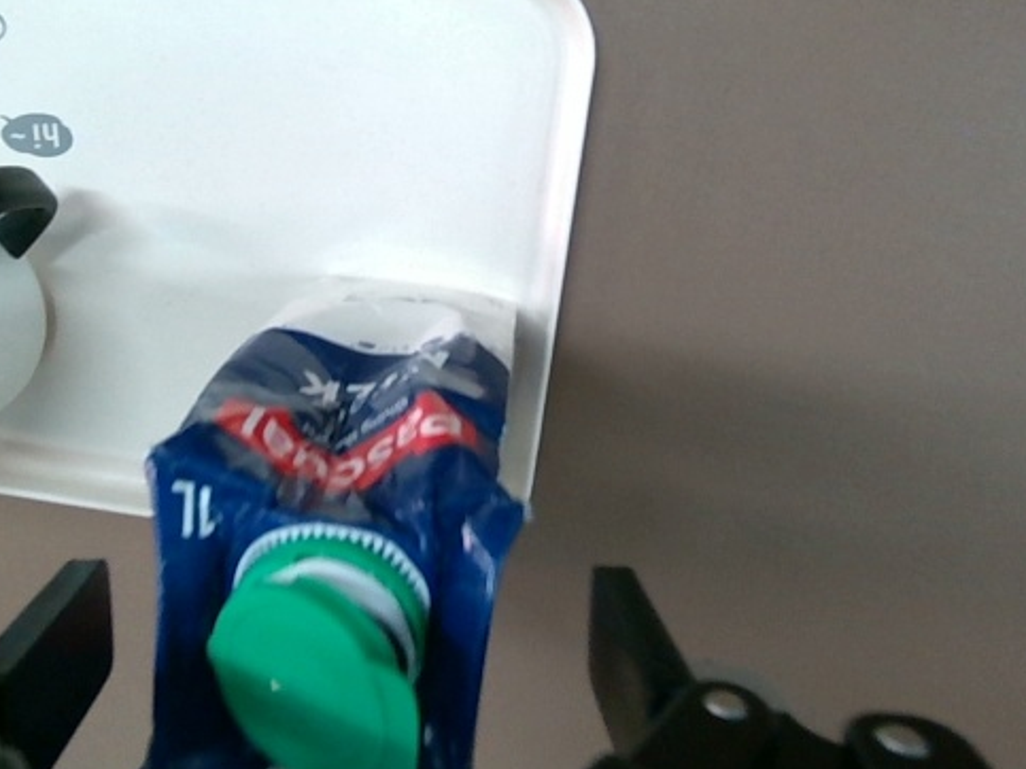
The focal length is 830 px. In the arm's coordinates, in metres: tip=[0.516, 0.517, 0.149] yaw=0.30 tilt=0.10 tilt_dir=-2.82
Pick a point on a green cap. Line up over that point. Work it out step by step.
Green cap: at (315, 687)
Where the gripper would land: (359, 587)
Error right in the picture ≈ 0.003 m
Error up in the picture ≈ 0.012 m, after correcting for the viewing angle (in raw pixels, the point is below the landing spot)
Picture right, in the arm's axes = (cos(yaw), sin(yaw)) = (cos(0.30), sin(0.30)) = (0.955, 0.296)
Picture up, in the arm's axes = (-sin(yaw), cos(yaw)) = (-0.296, 0.955)
Move = error right × picture right + error up × picture up = 0.003 × (0.955, 0.296) + 0.012 × (-0.296, 0.955) = (-0.001, 0.012) m
Goal = tip + move = (0.516, 0.517) + (-0.001, 0.012) = (0.515, 0.529) m
Length of the move = √((-0.001)² + 0.012²) = 0.012 m
Lined up to begin with (within 0.02 m)? 0.012 < 0.02, so yes
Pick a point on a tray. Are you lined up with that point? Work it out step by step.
Tray: at (260, 115)
Where the gripper would land: (359, 587)
Error right in the picture ≈ -0.058 m
Error up in the picture ≈ 0.107 m
Picture right, in the arm's axes = (cos(yaw), sin(yaw)) = (cos(0.30), sin(0.30)) = (0.955, 0.296)
Picture up, in the arm's axes = (-sin(yaw), cos(yaw)) = (-0.296, 0.955)
Move = error right × picture right + error up × picture up = -0.058 × (0.955, 0.296) + 0.107 × (-0.296, 0.955) = (-0.087, 0.085) m
Goal = tip + move = (0.516, 0.517) + (-0.087, 0.085) = (0.429, 0.602) m
Length of the move = √((-0.087)² + 0.085²) = 0.122 m
Lined up (within 0.02 m)? 0.122 ≥ 0.02, so no
